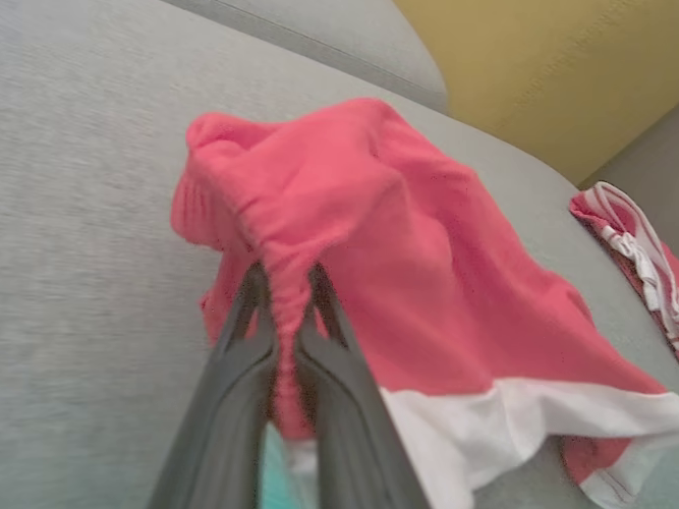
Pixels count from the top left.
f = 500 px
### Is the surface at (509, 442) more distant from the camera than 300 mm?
No.

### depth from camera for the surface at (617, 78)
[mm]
727 mm.

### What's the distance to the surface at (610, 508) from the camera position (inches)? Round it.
9 in.

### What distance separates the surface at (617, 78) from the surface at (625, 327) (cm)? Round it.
48 cm.

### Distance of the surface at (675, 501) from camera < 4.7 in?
No.

